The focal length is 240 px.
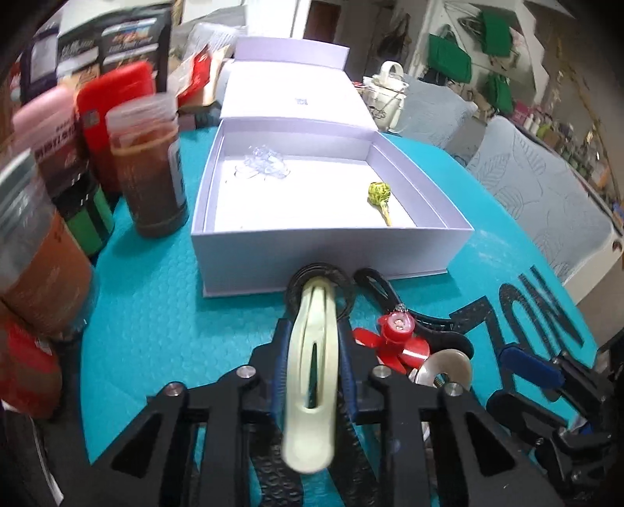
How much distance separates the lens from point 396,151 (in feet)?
0.893

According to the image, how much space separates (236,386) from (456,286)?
21.9 centimetres

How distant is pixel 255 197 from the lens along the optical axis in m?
0.237

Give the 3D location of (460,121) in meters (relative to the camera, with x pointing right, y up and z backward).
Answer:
(0.477, 0.454, -0.552)

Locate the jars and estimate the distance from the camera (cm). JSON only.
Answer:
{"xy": [152, 172], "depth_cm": 14.0}

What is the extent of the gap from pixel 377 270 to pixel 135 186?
0.660 feet

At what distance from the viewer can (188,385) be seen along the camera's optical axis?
11.7 cm

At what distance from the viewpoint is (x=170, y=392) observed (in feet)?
0.203

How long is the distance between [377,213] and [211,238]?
0.190m

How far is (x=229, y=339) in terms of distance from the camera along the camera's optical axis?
14.2 cm

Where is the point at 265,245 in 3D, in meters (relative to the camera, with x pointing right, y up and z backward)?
(-0.026, 0.010, -0.137)

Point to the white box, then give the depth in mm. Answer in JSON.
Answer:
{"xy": [332, 242], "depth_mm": 147}

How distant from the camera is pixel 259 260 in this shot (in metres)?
0.145

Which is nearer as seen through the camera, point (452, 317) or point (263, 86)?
point (452, 317)

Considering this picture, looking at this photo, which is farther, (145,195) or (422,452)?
(145,195)

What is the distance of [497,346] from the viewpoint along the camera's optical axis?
6.54 inches

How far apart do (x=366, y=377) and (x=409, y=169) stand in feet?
0.833

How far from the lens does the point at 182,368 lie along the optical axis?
4.83 inches

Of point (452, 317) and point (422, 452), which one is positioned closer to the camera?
point (422, 452)
